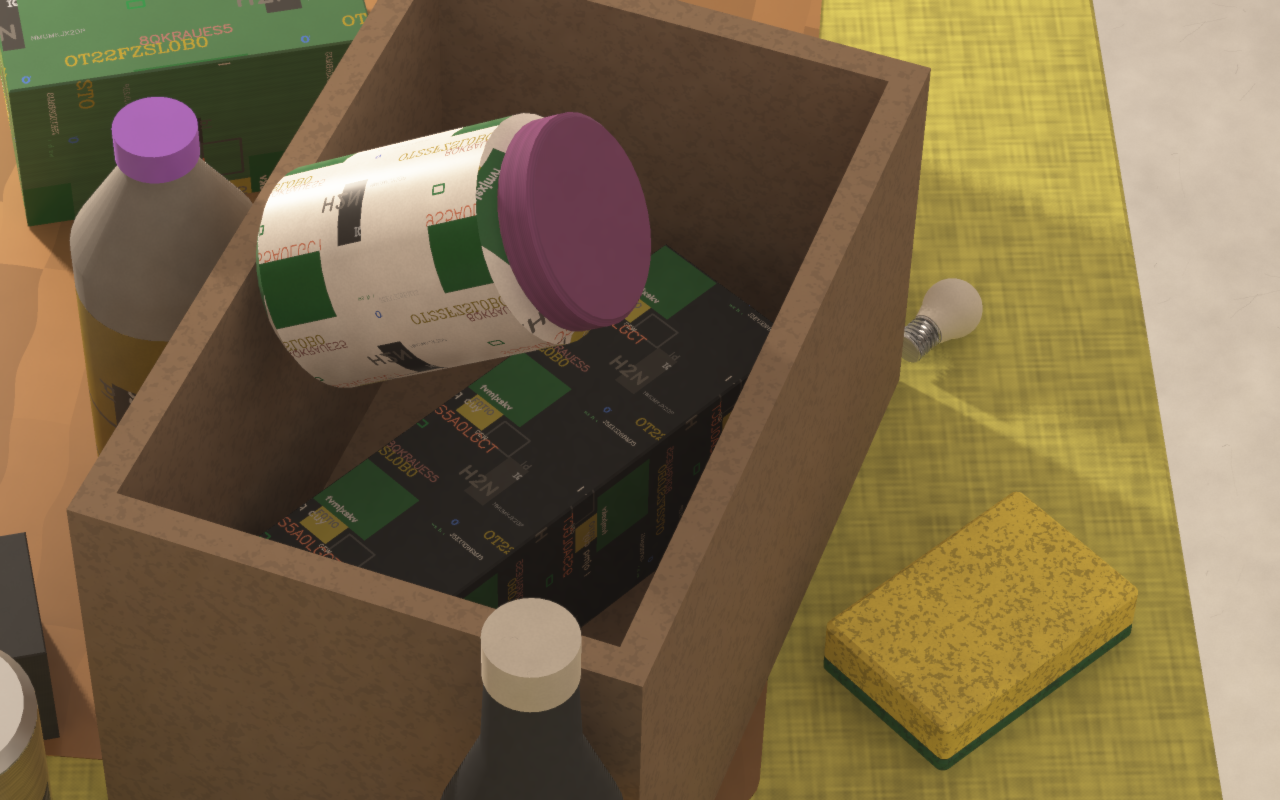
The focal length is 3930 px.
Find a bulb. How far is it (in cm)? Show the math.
Pixel: (942, 317)
Endpoints: (904, 334), (978, 294)
Span in the image = √((978 - 904)² + (334 - 294)²) = 84 px
True span ≈ 3.4 cm
Depth = focal length · true span / span in the image = 3930 · 3.4 / 84 = 159.1 cm
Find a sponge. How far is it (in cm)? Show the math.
Pixel: (979, 629)
Endpoints: (870, 708), (1087, 548)
Span in the image = √((1087 - 870)² + (708 - 548)²) = 270 px
True span ≈ 10.3 cm
Depth = focal length · true span / span in the image = 3930 · 10.3 / 270 = 149.9 cm
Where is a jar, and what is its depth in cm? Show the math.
Pixel: (453, 248)
Endpoints: (261, 293), (645, 205)
Span in the image = √((645 - 261)² + (293 - 205)²) = 394 px
True span ≈ 13.4 cm
Depth = focal length · true span / span in the image = 3930 · 13.4 / 394 = 133.7 cm
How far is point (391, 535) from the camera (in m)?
1.393
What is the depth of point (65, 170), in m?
1.577
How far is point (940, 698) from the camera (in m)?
1.414
